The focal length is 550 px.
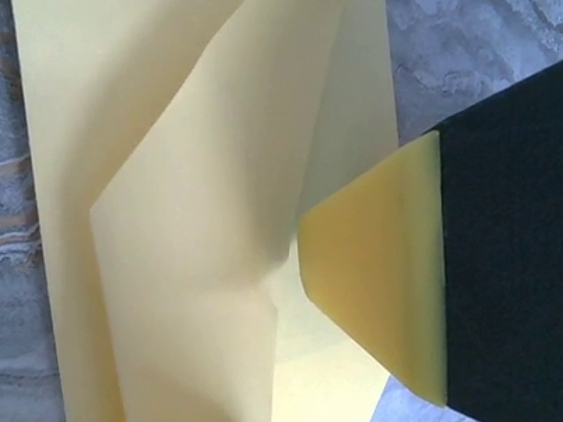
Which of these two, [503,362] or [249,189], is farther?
[249,189]

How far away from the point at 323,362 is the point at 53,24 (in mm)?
86

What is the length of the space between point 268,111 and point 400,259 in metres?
0.054

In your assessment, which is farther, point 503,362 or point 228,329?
point 228,329

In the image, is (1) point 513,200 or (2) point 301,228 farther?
(2) point 301,228

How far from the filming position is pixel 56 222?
0.086 metres

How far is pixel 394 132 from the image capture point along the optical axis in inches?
5.73

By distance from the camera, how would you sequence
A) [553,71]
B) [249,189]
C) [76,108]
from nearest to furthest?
[553,71], [76,108], [249,189]

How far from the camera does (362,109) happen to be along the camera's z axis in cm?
13.8

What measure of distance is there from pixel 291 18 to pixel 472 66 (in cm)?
7.2

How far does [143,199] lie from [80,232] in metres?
0.012

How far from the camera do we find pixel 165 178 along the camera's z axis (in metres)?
0.099

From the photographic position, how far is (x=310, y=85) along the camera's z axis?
127mm

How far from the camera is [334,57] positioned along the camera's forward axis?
133 millimetres

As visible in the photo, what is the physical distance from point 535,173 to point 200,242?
0.058 m

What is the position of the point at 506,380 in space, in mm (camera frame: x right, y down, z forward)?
(28, 22, 69)

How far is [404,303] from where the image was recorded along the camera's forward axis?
75 millimetres

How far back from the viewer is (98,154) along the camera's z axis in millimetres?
92

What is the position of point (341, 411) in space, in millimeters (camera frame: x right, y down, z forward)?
(14, 47, 125)

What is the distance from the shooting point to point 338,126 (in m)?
0.132

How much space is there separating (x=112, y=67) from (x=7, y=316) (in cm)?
4.5

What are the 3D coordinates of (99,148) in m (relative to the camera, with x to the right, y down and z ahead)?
(-0.031, -0.010, 0.092)

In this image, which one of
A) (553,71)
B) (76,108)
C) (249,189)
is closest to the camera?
(553,71)
